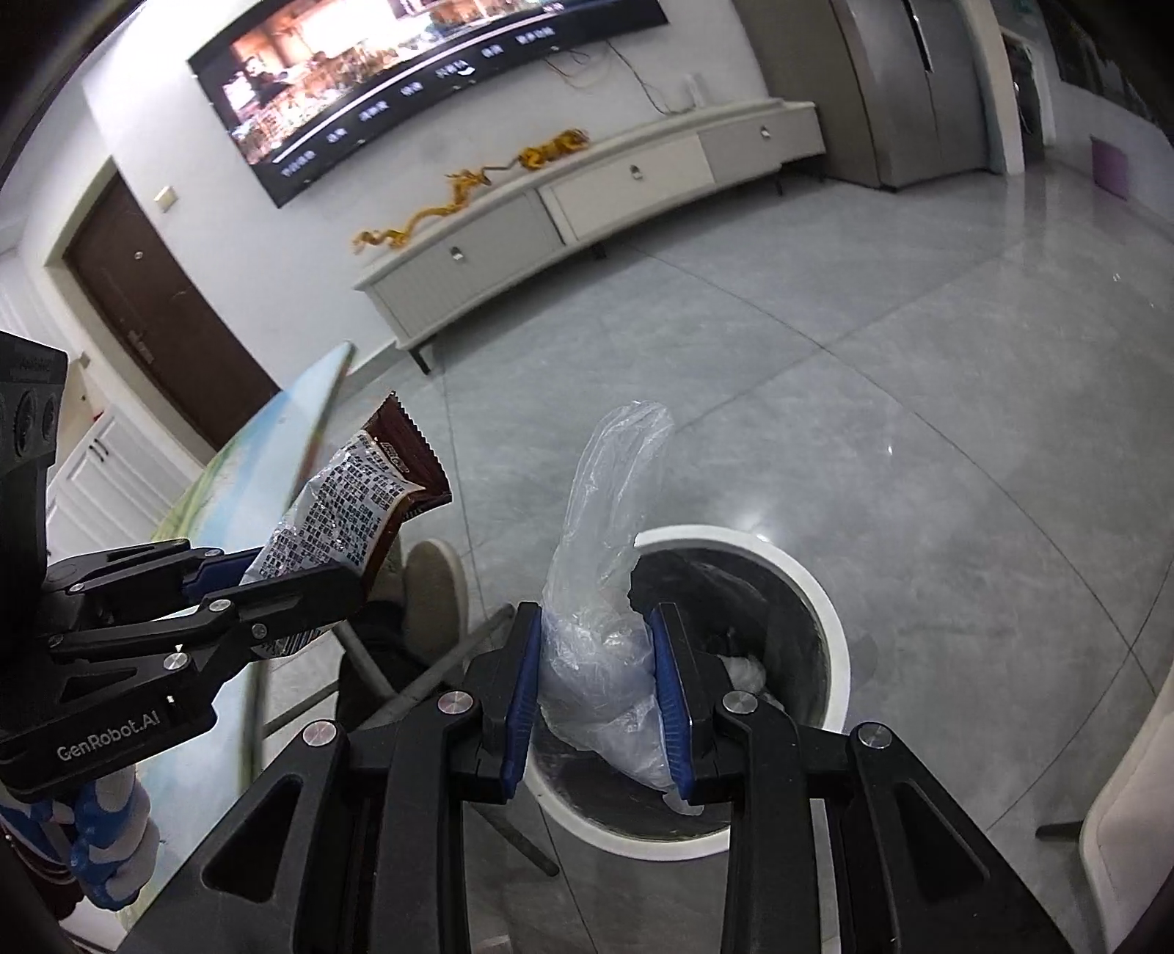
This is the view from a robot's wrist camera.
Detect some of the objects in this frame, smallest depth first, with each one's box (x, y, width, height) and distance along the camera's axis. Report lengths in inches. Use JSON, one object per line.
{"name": "white trash can", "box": [524, 525, 326, 336], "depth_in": 12.7}
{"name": "beige shoe", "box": [403, 540, 65, 123], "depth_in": 24.6}

